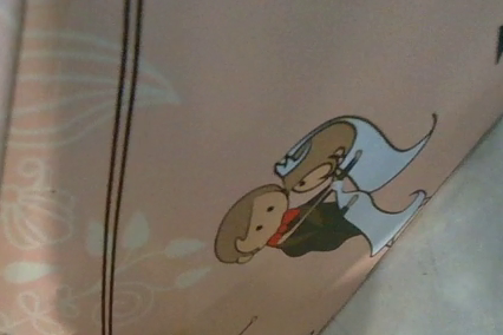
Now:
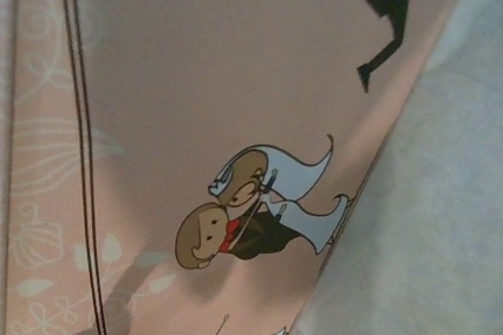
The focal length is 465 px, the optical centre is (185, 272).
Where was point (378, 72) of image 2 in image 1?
moved
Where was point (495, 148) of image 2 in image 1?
out of view
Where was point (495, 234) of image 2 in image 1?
out of view
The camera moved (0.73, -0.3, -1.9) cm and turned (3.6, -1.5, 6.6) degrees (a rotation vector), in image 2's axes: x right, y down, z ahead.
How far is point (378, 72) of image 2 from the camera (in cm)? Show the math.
Match in image 1: it moved, so can't triangulate
Depth by eye ≈ 8.3 cm
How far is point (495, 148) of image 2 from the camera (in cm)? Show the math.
Match in image 1: out of view, so can't triangulate
Depth by eye ≈ 7.7 cm
